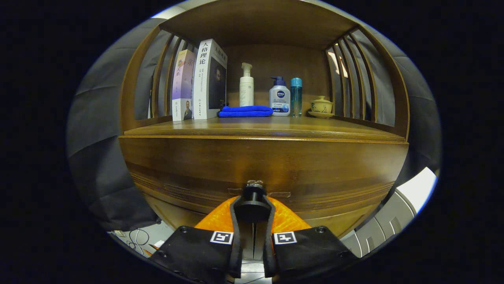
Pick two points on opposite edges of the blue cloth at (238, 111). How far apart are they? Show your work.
Actual size ≈ 14.4 cm
Edges: (219, 111), (272, 111)
Apparent size = 272 − 219 = 53 px
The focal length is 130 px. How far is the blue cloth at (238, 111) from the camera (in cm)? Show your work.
Distance = focal length × actual size ÷ apparent size = 130 × 14.4 ÷ 53 = 35.3 cm
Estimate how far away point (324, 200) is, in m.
0.145
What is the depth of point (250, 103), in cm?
38.8
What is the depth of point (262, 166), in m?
0.138
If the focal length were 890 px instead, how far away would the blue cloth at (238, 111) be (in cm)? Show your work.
Distance = focal length × actual size ÷ apparent size = 890 × 14.4 ÷ 53 = 241.8 cm
